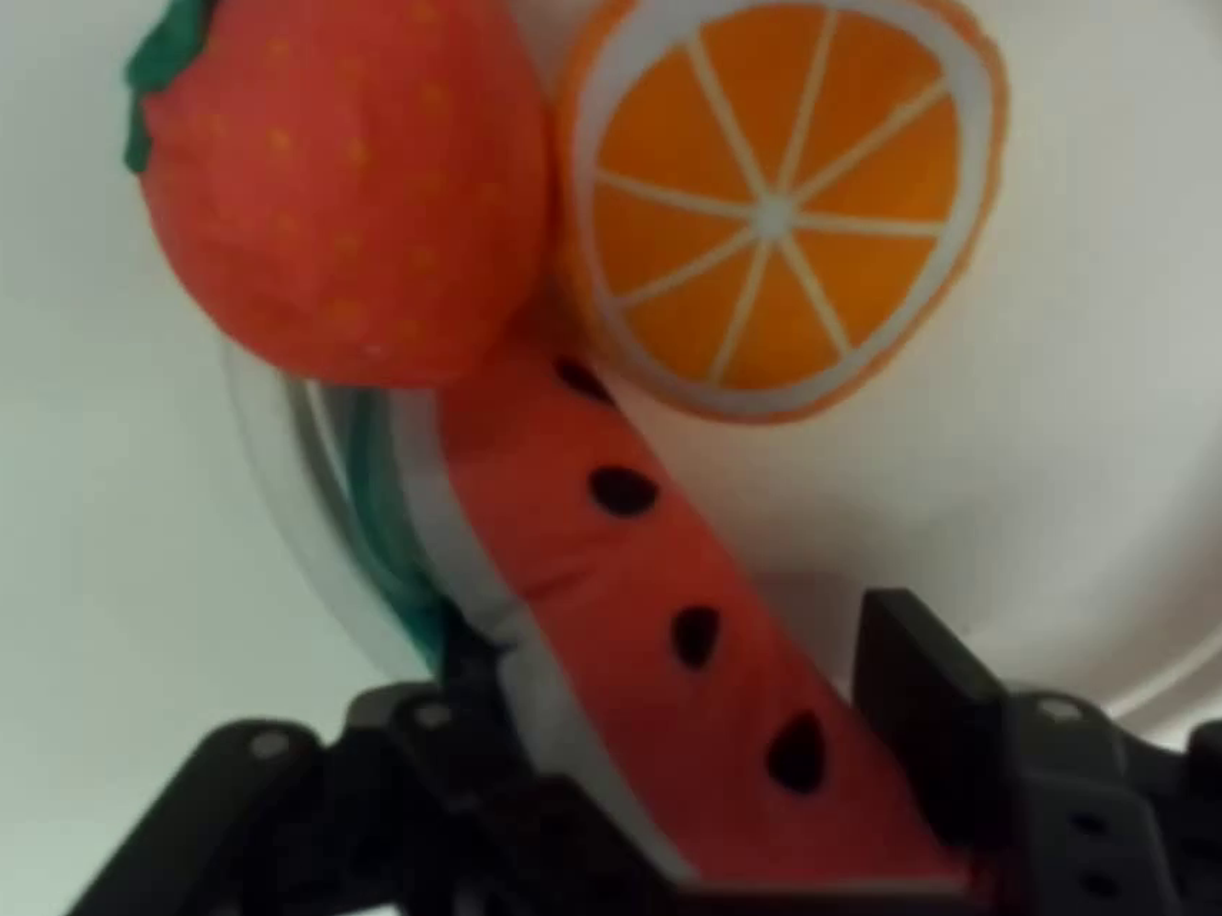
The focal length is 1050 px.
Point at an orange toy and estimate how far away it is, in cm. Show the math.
Pixel: (772, 216)
Edge pixels: (563, 212), (988, 212)
Size in the image = 988 - 563 = 425 px
Real size ≈ 5.1 cm
Depth = focal length × real size / size in the image = 1050 × 5.1 / 425 = 12.6 cm
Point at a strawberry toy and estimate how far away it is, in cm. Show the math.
Pixel: (349, 193)
Edge pixels: (143, 193), (548, 193)
Size in the image = 548 - 143 = 405 px
Real size ≈ 4.6 cm
Depth = focal length × real size / size in the image = 1050 × 4.6 / 405 = 11.9 cm
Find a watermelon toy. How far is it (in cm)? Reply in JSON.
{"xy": [545, 528], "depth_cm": 14.1}
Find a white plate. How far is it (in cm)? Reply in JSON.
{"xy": [1159, 357], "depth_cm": 15.1}
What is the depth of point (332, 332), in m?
0.12
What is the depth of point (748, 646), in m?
0.14
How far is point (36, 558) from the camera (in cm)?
21.3
